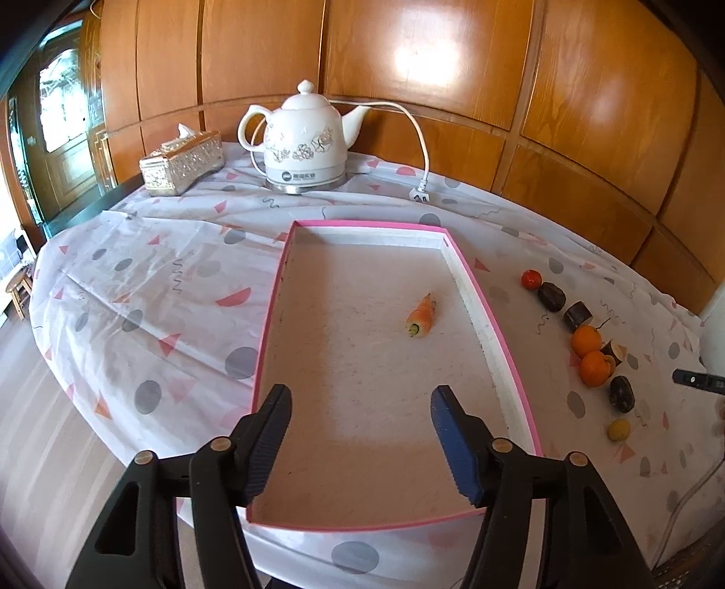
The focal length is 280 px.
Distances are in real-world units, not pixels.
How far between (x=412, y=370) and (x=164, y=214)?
18.88 inches

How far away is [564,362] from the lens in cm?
24.4

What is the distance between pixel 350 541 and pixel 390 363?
0.140 m

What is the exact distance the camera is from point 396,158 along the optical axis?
1.611ft

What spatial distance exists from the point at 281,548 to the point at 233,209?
1.428 feet

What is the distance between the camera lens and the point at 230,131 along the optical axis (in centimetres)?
55.5

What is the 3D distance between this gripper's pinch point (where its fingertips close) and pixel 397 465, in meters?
0.079

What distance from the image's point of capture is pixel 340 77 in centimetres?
40.1

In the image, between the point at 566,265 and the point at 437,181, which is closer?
the point at 566,265

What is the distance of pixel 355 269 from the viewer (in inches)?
11.70

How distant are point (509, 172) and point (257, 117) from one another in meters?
0.553

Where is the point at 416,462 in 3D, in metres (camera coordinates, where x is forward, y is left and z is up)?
(0.169, -0.038, -0.100)

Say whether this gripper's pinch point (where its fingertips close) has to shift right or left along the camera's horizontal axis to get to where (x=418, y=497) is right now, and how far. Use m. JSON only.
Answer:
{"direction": "right", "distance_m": 0.038}

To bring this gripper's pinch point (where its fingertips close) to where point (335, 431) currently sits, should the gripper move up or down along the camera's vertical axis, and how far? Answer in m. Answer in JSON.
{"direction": "down", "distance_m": 0.045}

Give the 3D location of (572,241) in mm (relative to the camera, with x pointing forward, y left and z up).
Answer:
(406, -407, 142)

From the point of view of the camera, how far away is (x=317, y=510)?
5.58 inches

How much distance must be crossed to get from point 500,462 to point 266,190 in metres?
0.501

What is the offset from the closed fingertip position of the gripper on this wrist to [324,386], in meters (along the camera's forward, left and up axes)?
(0.072, 0.027, -0.019)

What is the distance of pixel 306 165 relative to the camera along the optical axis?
1.309ft

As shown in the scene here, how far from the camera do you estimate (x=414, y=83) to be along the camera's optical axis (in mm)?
370

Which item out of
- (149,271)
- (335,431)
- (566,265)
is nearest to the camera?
(335,431)

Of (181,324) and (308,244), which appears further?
(308,244)

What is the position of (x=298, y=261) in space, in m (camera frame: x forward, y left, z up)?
(0.297, 0.068, 0.059)

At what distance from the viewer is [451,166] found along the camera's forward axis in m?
0.466

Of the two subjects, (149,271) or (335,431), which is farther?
(149,271)

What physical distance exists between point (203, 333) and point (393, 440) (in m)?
0.186

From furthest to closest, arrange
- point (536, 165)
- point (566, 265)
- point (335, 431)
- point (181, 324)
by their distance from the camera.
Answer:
point (536, 165) → point (566, 265) → point (181, 324) → point (335, 431)
